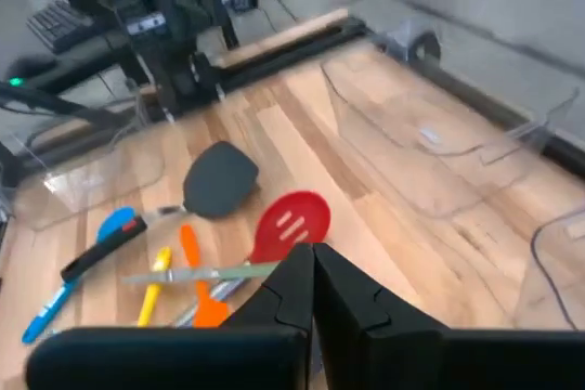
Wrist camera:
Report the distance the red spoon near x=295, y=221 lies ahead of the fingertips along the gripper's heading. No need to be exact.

0.28 m.

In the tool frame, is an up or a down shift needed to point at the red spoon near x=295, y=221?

Down.

